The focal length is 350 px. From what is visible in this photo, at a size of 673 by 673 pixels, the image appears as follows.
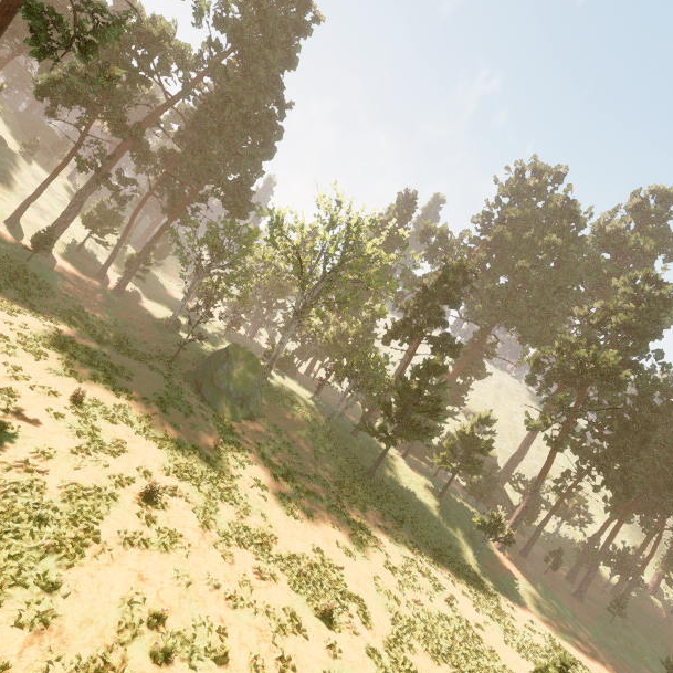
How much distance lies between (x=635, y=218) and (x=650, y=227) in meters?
3.56

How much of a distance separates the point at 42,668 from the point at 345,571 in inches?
583

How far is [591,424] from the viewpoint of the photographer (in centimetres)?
3962

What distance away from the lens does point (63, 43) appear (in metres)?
20.7

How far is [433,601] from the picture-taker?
22.2m

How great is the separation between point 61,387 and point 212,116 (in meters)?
30.1

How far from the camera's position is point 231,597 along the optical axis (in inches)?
503

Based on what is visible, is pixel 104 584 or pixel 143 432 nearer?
pixel 104 584

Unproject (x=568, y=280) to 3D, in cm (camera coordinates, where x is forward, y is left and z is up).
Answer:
(5263, -3488, 845)

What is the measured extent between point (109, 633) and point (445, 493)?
4022 centimetres

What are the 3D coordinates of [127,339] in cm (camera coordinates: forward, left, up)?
(3164, 1853, -30)

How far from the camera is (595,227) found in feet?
187

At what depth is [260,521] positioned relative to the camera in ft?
61.1

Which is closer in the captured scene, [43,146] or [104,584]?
[104,584]

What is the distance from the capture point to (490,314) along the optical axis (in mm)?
55353

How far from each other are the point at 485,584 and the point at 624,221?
62.3 metres

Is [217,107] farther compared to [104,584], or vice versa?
[217,107]

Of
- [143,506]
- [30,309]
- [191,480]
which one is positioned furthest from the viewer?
[30,309]

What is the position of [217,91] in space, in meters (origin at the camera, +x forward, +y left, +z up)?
(38.73, 13.06, 26.89)

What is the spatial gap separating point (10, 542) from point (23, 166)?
58901mm

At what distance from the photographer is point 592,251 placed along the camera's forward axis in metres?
59.2

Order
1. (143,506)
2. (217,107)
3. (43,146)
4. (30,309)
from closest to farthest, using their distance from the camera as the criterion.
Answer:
(143,506)
(30,309)
(217,107)
(43,146)

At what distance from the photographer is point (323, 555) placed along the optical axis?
64.4 ft
